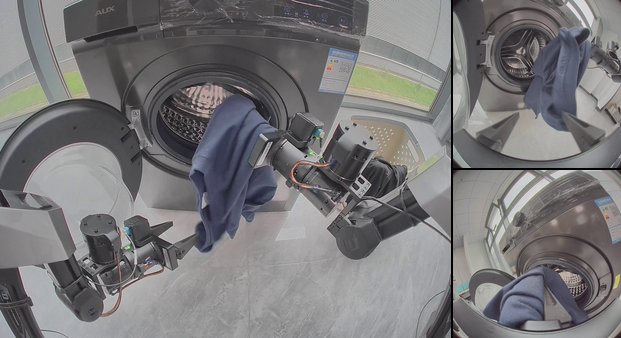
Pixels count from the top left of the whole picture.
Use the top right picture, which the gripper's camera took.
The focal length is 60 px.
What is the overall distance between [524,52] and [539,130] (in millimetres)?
716

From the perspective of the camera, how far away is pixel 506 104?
0.379 m

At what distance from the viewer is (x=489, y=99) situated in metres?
0.291

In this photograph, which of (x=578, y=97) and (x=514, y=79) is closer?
(x=514, y=79)

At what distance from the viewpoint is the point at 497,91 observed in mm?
287

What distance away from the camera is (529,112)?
1.743 ft

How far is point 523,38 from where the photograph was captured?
393 mm

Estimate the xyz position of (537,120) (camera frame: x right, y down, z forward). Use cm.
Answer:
(0.1, 34.9, 48.7)

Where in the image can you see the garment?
(559, 72)

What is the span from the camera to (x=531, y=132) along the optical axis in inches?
14.89

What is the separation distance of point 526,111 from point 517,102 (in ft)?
0.588

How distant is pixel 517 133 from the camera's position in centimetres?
33.2

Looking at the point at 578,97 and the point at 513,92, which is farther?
the point at 578,97

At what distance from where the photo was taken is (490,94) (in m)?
0.276

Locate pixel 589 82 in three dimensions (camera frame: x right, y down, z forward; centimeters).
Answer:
(198.3, -6.6, 163.1)

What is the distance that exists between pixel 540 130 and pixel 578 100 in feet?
3.733

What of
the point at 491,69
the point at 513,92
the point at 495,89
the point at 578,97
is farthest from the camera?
the point at 578,97

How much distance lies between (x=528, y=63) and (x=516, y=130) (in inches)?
24.40
